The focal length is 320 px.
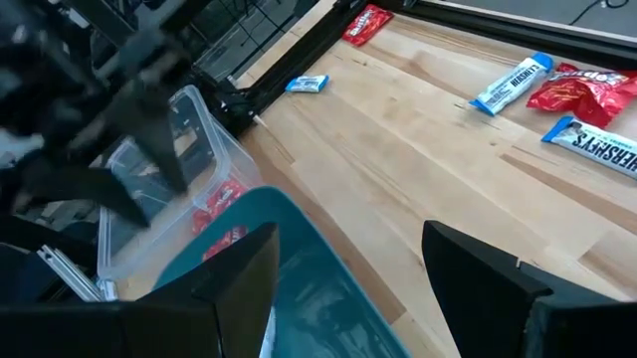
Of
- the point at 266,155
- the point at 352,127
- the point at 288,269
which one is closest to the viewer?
the point at 288,269

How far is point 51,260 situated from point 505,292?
72.5cm

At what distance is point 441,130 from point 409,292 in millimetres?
198

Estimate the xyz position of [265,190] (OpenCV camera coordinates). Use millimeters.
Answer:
(-59, 11, 322)

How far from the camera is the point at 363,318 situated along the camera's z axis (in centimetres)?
32.5

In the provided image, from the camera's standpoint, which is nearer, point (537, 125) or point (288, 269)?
point (537, 125)

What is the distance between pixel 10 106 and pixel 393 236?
1.096ft

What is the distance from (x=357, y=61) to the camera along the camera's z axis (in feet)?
1.82

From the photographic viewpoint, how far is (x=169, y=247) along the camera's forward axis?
348 mm

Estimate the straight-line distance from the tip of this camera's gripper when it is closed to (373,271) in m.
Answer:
0.26

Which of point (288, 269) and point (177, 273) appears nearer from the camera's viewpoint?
point (177, 273)

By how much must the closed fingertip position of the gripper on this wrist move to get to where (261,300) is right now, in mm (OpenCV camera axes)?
(-27, 13, -25)

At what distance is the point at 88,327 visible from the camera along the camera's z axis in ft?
0.12

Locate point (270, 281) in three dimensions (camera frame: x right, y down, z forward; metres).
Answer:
(-0.015, 0.029, 0.092)

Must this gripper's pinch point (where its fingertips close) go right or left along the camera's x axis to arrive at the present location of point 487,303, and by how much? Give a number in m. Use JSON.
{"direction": "right", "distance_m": 0.025}

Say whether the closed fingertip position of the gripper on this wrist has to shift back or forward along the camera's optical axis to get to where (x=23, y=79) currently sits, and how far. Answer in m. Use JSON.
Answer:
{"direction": "forward", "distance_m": 0.082}

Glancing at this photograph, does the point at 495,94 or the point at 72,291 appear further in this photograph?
the point at 72,291

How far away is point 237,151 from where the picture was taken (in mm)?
518

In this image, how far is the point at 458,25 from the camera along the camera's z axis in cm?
47.2

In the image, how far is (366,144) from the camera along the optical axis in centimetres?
44.7

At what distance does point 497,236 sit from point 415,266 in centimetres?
8.2

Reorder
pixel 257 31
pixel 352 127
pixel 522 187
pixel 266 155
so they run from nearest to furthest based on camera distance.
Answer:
pixel 522 187 < pixel 352 127 < pixel 266 155 < pixel 257 31

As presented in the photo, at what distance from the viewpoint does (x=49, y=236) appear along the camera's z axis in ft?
1.83

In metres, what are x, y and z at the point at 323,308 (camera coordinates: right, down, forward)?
(-0.001, 0.141, 0.352)

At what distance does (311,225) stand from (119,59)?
0.21m

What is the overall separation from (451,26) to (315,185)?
1.027 feet

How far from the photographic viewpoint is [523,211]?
303mm
